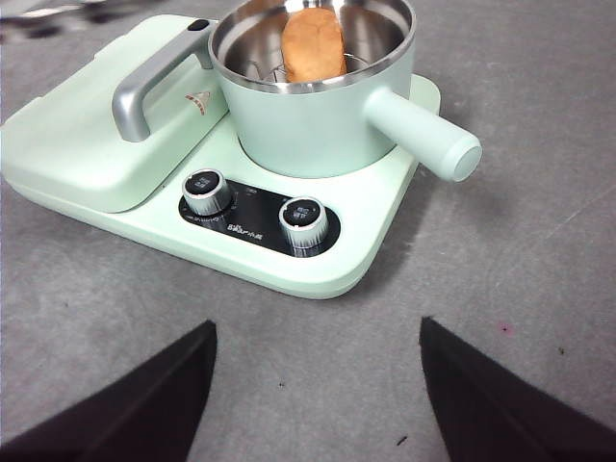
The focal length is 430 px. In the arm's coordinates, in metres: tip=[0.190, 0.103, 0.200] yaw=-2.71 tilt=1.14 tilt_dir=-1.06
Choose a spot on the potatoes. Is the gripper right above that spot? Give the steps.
Potatoes: at (313, 43)
Going straight down, the gripper lands: below the image
Error right in the image ≈ -0.009 m
Error up in the image ≈ 0.264 m
Image right, in the arm's axes = (cos(yaw), sin(yaw)) = (cos(-2.71), sin(-2.71)) = (-0.908, -0.418)
Image up, in the arm's axes = (-sin(yaw), cos(yaw)) = (0.418, -0.908)
Move = error right × image right + error up × image up = -0.009 × (-0.908, -0.418) + 0.264 × (0.418, -0.908) = (0.119, -0.236) m
Target = tip + move = (0.190, 0.103) + (0.119, -0.236) = (0.309, -0.133) m
Length of the move = √(0.119² + (-0.236)²) = 0.264 m
Lined up (within 0.02 m)? 0.264 ≥ 0.02, so no
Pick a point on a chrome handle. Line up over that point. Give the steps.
Chrome handle: at (144, 75)
Going straight down, the gripper lands: below the image
Error right in the image ≈ -0.144 m
Error up in the image ≈ 0.261 m
Image right, in the arm's axes = (cos(yaw), sin(yaw)) = (cos(-2.71), sin(-2.71)) = (-0.908, -0.418)
Image up, in the arm's axes = (-sin(yaw), cos(yaw)) = (0.418, -0.908)
Move = error right × image right + error up × image up = -0.144 × (-0.908, -0.418) + 0.261 × (0.418, -0.908) = (0.240, -0.177) m
Target = tip + move = (0.190, 0.103) + (0.240, -0.177) = (0.430, -0.074) m
Length of the move = √(0.240² + (-0.177)²) = 0.298 m
Lined up already (within 0.02 m)? 0.298 ≥ 0.02, so no
